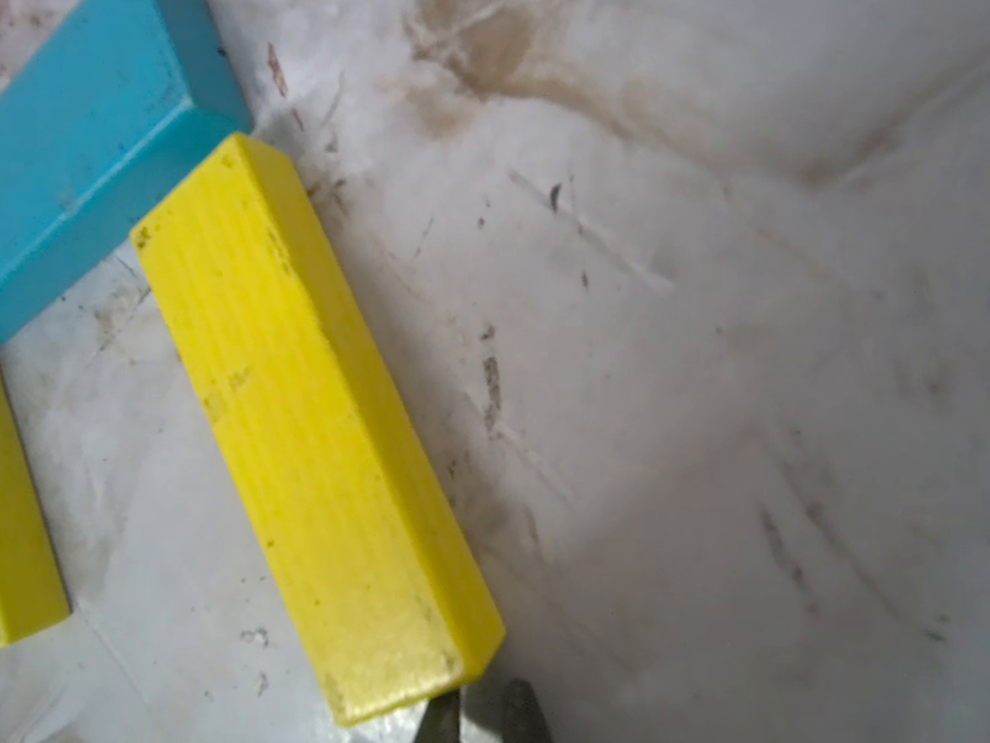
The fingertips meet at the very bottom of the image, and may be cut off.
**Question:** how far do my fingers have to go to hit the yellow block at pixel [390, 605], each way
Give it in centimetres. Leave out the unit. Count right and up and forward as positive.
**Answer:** -1.5, +2.2, +0.2

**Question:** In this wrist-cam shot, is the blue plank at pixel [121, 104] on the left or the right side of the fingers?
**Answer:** left

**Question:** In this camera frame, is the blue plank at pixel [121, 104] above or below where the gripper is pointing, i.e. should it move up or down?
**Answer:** up

